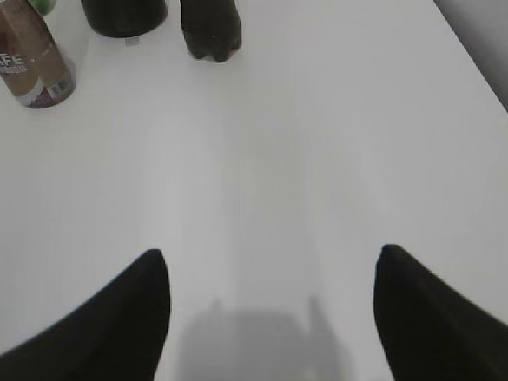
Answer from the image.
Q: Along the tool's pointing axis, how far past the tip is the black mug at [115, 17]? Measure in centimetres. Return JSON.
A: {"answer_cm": 37.1}
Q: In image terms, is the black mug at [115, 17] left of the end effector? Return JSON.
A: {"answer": true}
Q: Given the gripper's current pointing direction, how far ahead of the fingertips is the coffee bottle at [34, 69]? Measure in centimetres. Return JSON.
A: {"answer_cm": 26.7}
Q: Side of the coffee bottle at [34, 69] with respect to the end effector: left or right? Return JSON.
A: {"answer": "left"}
